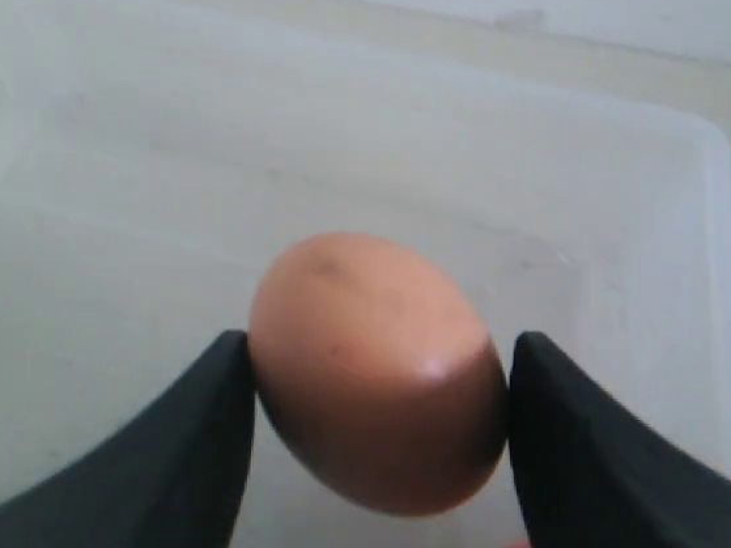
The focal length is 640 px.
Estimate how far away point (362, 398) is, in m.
0.10
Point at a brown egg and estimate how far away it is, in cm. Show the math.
Pixel: (382, 381)
Edges: (321, 235), (435, 512)
Size in pixels = √((435 − 321)² + (512 − 235)²) = 300 px
True size ≈ 4.8 cm
Distance from the camera = focal length × true size / size in pixels = 640 × 4.8 / 300 = 10.2 cm
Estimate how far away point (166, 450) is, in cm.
7.8
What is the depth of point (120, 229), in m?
0.22
